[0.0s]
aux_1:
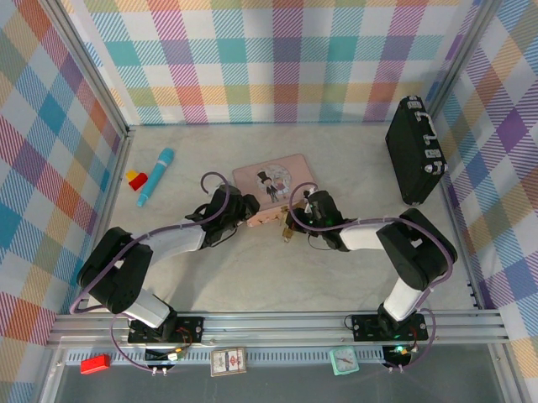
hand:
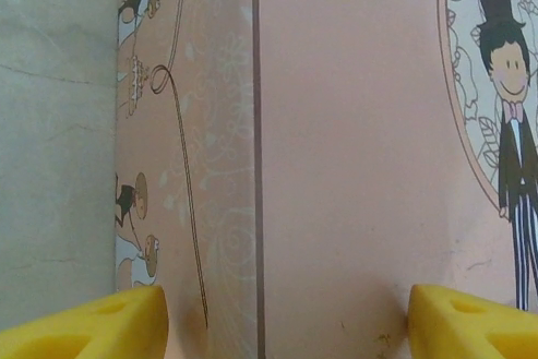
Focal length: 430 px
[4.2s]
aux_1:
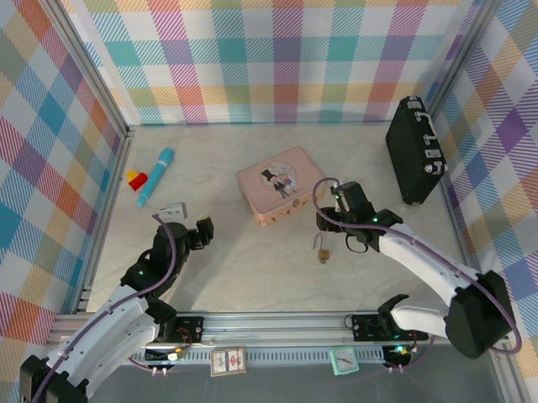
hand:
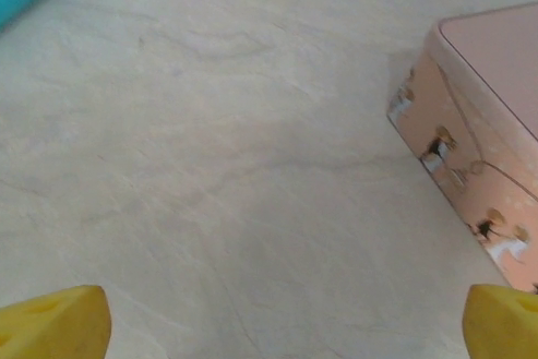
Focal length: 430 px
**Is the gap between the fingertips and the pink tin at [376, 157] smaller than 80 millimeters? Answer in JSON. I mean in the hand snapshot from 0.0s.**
{"value": true}

